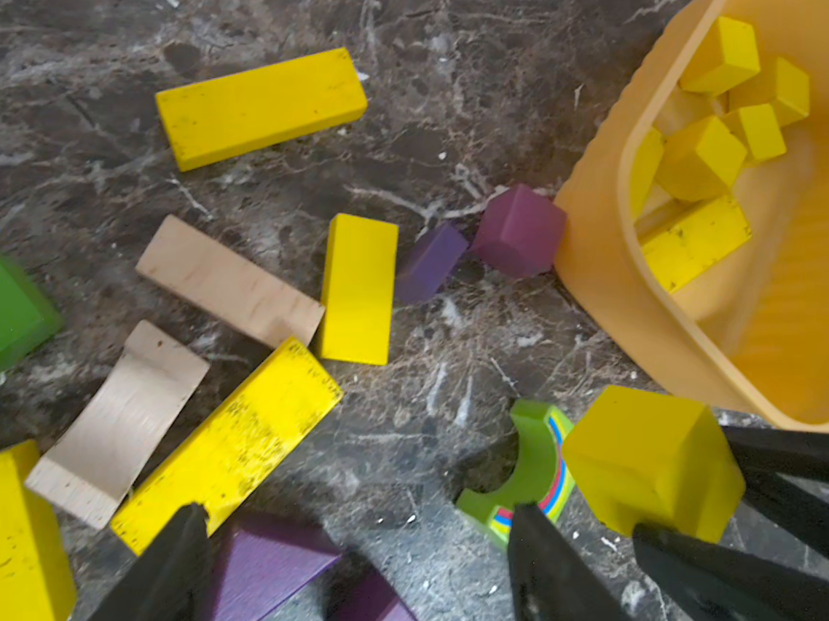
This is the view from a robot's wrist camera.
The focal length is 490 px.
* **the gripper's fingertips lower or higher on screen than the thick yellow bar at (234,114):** Lower.
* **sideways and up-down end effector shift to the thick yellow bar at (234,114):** 0.05 m to the left, then 0.04 m up.
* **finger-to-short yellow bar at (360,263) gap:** 0.13 m.
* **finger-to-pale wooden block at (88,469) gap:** 0.12 m.
